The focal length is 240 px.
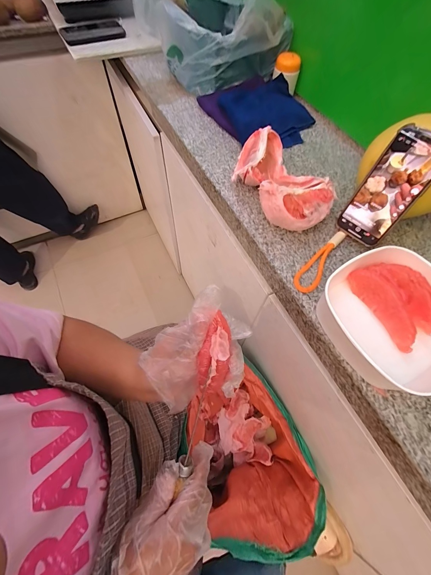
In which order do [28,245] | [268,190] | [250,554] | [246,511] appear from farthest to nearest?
[28,245] → [246,511] → [250,554] → [268,190]

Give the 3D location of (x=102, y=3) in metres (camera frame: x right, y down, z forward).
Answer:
(-0.265, -0.671, 0.583)

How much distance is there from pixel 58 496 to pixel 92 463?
3.8 cm

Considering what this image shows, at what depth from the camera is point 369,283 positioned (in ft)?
1.031

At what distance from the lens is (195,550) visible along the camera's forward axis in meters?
0.229

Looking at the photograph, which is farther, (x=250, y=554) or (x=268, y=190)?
(x=250, y=554)

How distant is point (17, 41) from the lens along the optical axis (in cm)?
64.2

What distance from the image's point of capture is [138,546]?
21.3 centimetres

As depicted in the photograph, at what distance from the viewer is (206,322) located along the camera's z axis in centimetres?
24.3

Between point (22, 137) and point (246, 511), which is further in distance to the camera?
point (22, 137)

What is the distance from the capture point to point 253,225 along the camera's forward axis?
400 millimetres

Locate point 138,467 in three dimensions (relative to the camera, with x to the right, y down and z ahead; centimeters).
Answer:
(-9.4, 22.1, 29.7)

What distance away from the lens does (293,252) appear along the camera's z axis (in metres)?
0.378

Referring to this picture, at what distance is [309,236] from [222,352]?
25.6cm

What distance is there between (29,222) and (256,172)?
3.583 feet

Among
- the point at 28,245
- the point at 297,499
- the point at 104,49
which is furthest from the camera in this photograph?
the point at 28,245

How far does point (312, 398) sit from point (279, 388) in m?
0.117

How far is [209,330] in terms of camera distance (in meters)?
0.251

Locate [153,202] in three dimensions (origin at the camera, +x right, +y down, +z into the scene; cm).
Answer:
(-30.9, -43.2, 123.4)

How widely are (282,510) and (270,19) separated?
96.8cm

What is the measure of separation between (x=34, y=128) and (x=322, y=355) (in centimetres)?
111.5

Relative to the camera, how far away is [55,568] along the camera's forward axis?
0.617 feet

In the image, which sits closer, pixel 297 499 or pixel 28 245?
pixel 297 499
